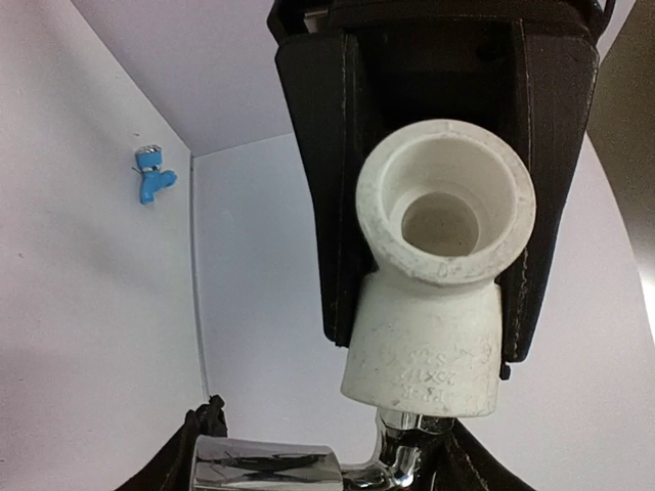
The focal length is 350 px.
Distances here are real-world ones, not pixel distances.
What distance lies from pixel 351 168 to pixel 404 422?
0.06 m

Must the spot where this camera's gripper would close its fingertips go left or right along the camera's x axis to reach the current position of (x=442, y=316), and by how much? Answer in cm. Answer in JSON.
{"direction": "right", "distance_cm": 2.1}

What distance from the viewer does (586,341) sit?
51.7 centimetres

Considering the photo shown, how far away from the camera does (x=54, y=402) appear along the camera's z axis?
0.24 m

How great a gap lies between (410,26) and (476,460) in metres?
0.10

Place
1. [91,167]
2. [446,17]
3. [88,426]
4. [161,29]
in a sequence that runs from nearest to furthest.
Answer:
1. [446,17]
2. [88,426]
3. [91,167]
4. [161,29]

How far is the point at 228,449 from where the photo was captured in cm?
6.9

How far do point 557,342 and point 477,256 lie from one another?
643 millimetres

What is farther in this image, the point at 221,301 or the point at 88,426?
the point at 221,301

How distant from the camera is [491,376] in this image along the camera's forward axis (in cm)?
6.3

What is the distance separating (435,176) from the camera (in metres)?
0.07

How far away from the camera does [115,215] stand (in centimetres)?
40.5

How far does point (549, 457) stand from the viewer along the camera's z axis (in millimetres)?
465

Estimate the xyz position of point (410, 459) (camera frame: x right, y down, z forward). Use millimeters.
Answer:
(20, 47, 66)

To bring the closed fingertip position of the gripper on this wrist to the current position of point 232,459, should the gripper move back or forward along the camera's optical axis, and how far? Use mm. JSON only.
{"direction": "back", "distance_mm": 28}

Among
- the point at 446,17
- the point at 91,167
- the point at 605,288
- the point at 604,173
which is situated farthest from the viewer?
the point at 604,173

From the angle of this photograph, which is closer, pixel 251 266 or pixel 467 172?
pixel 467 172

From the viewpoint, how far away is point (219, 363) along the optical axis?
0.60m

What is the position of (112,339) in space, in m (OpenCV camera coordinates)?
(-0.240, 0.107, 0.349)

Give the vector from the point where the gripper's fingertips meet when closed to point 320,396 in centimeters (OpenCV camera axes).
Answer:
(-0.1, 20.6, 47.4)

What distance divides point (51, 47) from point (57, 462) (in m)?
0.44

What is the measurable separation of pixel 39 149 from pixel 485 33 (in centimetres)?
39.1

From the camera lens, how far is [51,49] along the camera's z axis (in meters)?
0.28

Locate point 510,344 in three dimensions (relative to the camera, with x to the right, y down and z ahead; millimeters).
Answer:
(42, 22, 69)

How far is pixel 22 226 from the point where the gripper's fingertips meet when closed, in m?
0.32

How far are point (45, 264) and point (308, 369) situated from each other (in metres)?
0.45

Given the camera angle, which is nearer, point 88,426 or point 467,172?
point 467,172
